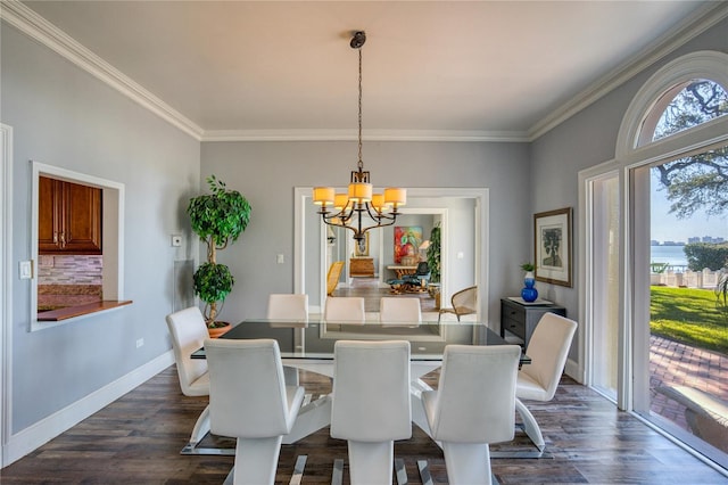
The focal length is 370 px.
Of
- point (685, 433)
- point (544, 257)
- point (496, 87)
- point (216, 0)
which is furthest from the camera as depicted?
point (544, 257)

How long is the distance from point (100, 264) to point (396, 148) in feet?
11.5

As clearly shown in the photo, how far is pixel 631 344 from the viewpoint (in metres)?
2.93

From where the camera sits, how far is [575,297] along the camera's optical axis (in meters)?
3.72

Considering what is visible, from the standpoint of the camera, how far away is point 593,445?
98.8 inches

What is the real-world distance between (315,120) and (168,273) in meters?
2.40

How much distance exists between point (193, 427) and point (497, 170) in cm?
427

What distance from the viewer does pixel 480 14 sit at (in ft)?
7.46

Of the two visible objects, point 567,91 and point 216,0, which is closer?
point 216,0

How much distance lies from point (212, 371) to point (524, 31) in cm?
284

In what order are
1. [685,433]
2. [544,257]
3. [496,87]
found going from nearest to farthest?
[685,433]
[496,87]
[544,257]

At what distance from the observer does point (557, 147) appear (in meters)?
4.05

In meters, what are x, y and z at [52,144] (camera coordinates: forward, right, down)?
(2.57, -2.19, -0.69)

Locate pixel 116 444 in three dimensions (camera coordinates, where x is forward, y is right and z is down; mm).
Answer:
(2512, -1701, 1388)

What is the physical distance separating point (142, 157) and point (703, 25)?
455cm

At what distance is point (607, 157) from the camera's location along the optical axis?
3.21m

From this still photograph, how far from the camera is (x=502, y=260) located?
4.69 meters

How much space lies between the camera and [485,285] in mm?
4676

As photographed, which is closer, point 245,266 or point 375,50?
point 375,50

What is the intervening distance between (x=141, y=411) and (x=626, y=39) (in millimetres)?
4628

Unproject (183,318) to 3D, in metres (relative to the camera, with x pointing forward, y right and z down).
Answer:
(2.65, -1.31, 0.55)

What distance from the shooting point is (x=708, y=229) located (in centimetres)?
239

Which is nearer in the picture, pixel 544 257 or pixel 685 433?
pixel 685 433
